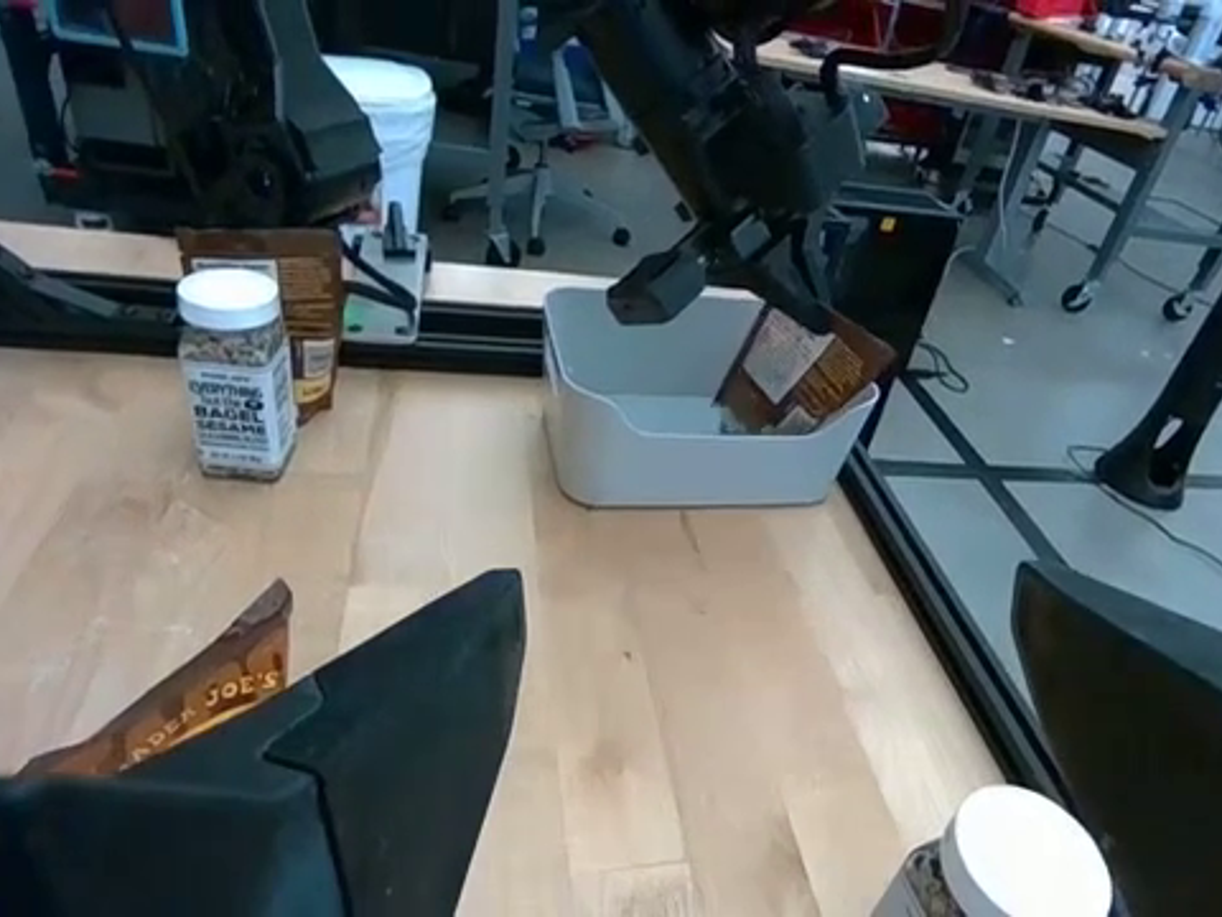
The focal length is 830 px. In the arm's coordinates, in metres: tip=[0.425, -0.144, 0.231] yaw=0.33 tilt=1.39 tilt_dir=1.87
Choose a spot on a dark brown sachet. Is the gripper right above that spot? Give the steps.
Dark brown sachet: pixel (795, 375)
Spot straight below the gripper: below the image
Offset right in the image ~ 0.083 m
Offset up in the image ~ 0.389 m
Image right, in the arm's axes = (cos(yaw), sin(yaw)) = (cos(0.33), sin(0.33)) = (0.946, 0.324)
Image up, in the arm's axes = (-sin(yaw), cos(yaw)) = (-0.324, 0.946)
Move = offset right * image right + offset up * image up = 0.083 * (0.946, 0.324) + 0.389 * (-0.324, 0.946) = (-0.048, 0.395) m
Goal = tip + move = (0.425, -0.144) + (-0.048, 0.395) = (0.377, 0.251) m
Length of the move = sqrt((-0.048)**2 + 0.395**2) = 0.398 m
Lined up (within 0.02 m)? 0.398 >= 0.02, so no
